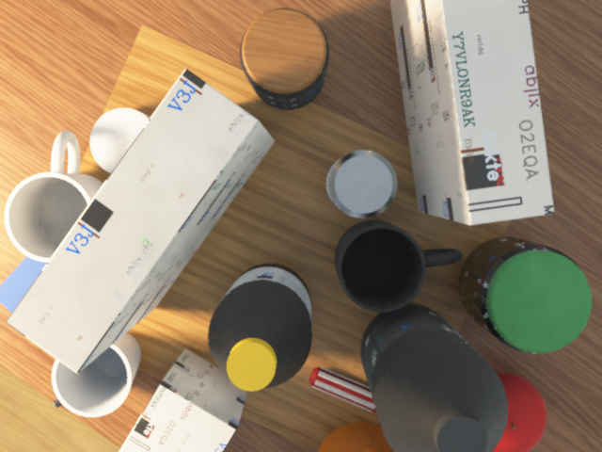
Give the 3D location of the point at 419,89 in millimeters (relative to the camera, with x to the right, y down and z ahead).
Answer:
(93, -107, 764)

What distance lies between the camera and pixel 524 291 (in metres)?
0.754

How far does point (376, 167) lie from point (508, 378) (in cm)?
23.8

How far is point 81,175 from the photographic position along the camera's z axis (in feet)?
2.815

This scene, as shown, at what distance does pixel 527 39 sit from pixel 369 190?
0.651ft

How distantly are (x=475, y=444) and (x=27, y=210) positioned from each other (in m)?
0.456

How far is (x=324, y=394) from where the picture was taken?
0.899m

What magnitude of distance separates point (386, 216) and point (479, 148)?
292 millimetres

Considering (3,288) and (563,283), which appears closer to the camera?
(563,283)

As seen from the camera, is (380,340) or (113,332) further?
(380,340)

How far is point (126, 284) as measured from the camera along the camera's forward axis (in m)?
0.589

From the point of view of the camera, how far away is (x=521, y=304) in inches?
29.71

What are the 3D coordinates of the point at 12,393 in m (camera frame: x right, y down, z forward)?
(-0.496, 0.287, 1.676)

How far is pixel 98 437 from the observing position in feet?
5.508

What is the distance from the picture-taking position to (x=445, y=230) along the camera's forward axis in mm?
891

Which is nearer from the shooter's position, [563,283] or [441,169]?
[441,169]

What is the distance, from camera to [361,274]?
0.889 metres

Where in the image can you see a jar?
(285,57)
